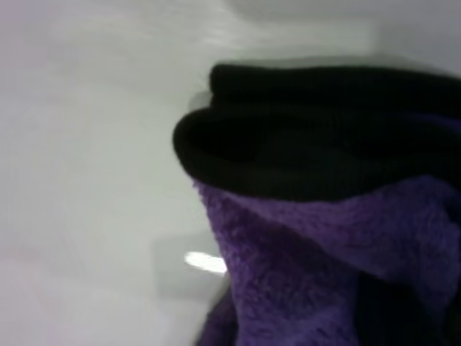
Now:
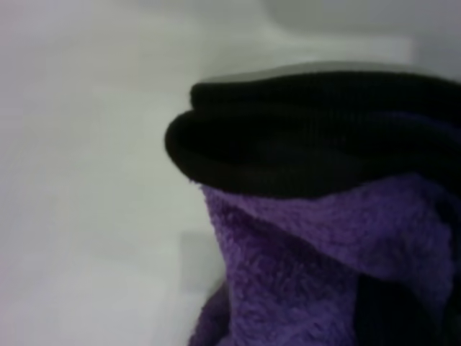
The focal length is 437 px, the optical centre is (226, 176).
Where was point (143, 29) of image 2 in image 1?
out of view
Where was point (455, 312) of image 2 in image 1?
on the gripper
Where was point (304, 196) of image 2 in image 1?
moved
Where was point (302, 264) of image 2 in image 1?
moved
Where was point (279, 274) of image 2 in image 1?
moved
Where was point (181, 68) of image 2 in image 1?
out of view
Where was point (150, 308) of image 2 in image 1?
out of view
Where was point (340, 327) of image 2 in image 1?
moved
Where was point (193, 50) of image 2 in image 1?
out of view
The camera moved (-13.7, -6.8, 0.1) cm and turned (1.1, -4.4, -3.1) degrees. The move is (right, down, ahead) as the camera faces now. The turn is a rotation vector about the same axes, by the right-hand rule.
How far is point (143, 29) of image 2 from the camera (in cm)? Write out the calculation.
In image 1: out of view, so can't triangulate
Depth by eye ≈ 11.0 cm
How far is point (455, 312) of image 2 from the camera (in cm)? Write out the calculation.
In image 1: it moves with the camera, so can't triangulate
Depth by eye ≈ 10.8 cm
